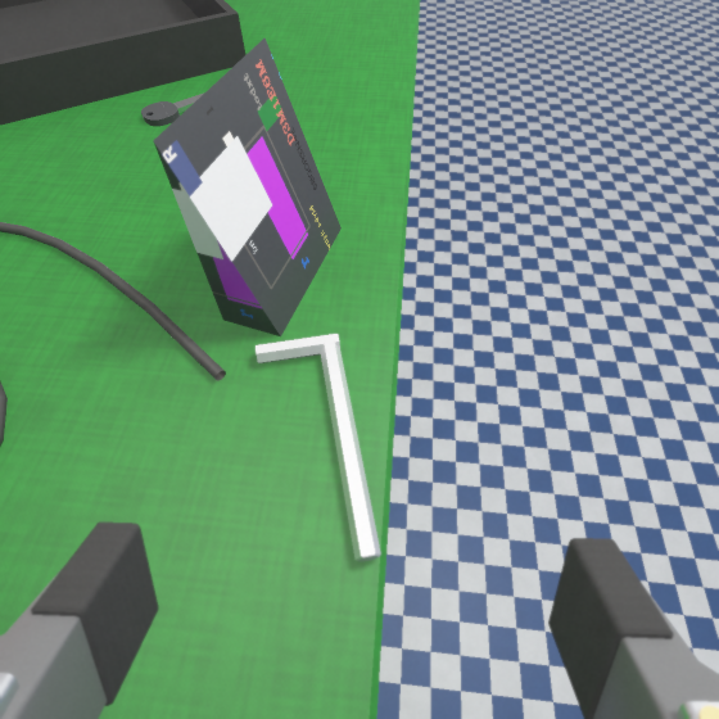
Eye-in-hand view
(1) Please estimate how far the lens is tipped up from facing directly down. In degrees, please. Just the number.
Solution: 34
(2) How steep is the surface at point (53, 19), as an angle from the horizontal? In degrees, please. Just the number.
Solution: 0
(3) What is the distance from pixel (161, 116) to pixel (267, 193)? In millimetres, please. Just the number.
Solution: 154
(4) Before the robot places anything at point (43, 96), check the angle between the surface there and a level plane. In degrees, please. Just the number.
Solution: 90
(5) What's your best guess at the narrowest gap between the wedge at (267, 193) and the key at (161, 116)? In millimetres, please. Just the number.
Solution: 116
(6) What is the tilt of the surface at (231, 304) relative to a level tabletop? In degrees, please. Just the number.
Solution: 90
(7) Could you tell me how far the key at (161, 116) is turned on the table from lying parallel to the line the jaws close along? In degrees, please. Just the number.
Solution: 40
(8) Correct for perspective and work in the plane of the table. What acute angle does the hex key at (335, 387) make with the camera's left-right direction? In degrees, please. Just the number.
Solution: 79
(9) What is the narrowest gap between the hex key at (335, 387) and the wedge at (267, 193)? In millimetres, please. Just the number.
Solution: 6
